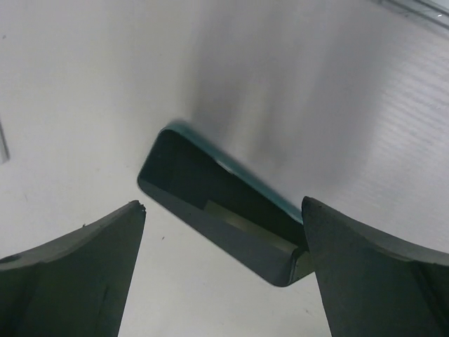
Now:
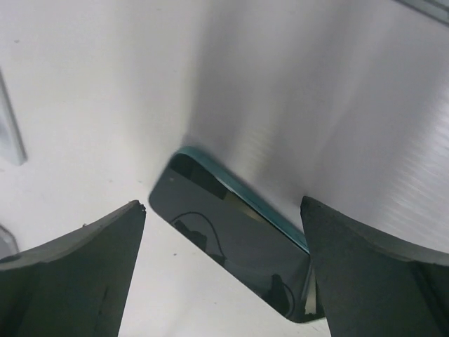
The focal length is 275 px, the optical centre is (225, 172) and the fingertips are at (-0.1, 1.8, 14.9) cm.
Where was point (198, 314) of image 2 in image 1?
[189, 301]
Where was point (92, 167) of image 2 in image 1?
[79, 157]
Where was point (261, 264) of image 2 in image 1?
[249, 234]
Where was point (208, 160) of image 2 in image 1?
[194, 135]
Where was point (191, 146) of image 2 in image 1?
[178, 123]
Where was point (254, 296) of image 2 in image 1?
[243, 268]
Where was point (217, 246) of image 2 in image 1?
[207, 221]
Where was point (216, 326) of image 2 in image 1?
[207, 311]
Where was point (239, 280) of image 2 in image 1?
[229, 254]
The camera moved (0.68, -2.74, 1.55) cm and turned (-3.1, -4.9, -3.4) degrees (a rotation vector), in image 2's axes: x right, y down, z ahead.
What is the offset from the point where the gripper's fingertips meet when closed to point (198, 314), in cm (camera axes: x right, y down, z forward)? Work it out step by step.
Match in image 1: (189, 301)
Lens distortion: small
Without the rotation = (189, 301) rotated by (3.1, 4.9, 3.4) degrees = (206, 281)
Parallax in y = 281 - 314 = -33 px
Pixels from centre = 281 - 172 = 109 px
Depth = (focal length * move down - pixels from centre * move ahead) / parallax = (275 * (-2.74) - 109 * 1.55) / (-33) = (-753.5 - 168.95) / (-33) = -922.45 / (-33) = 28.0 cm
Right of the camera: about -2.8 cm
Down from the camera: about 14.6 cm
Offset = (right, down, depth) - fingertips = (-2.8, 14.6, 28.0) - (-0.1, 1.8, 14.9) = (-2.7, 12.8, 13.1) cm
Between the fingers? no
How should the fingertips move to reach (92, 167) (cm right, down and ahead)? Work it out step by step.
Match in image 1: (79, 157)
Lens distortion: small
Without the rotation = (79, 157) rotated by (3.1, 4.9, 3.4) degrees = (109, 135)
Parallax in y = 135 - 167 = -32 px
Pixels from centre = 135 - 172 = -37 px
Depth = (focal length * move down - pixels from centre * move ahead) / parallax = (275 * (-2.74) - (-37) * 1.55) / (-32) = (-753.5 - (-57.35)) / (-32) = -696.15 / (-32) = 21.8 cm
Right of the camera: about -10.7 cm
Down from the camera: about -0.4 cm
Offset = (right, down, depth) - fingertips = (-10.7, -0.4, 21.8) - (-0.1, 1.8, 14.9) = (-10.6, -2.2, 6.9) cm
Between the fingers? no
